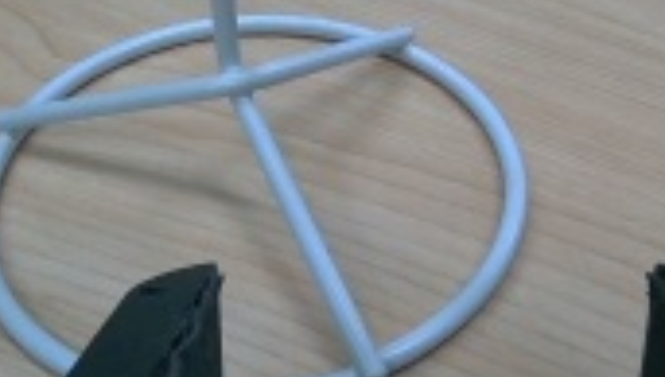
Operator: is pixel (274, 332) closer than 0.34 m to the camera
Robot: yes
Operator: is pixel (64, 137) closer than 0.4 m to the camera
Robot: yes
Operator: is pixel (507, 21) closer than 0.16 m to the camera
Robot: no
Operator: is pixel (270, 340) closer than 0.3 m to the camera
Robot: yes
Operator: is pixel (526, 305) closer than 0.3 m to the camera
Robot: yes
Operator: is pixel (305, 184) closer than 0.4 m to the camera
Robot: yes
